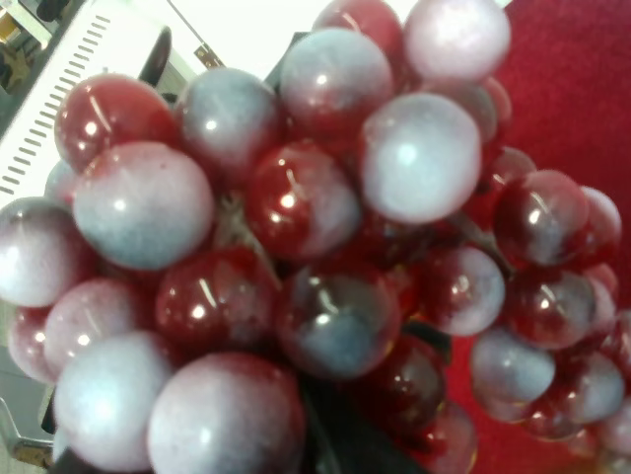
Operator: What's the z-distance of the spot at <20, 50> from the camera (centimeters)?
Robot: 42
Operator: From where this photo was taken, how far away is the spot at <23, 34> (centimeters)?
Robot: 42
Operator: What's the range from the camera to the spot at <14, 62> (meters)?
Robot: 0.41
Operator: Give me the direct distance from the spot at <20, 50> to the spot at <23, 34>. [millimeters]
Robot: 11
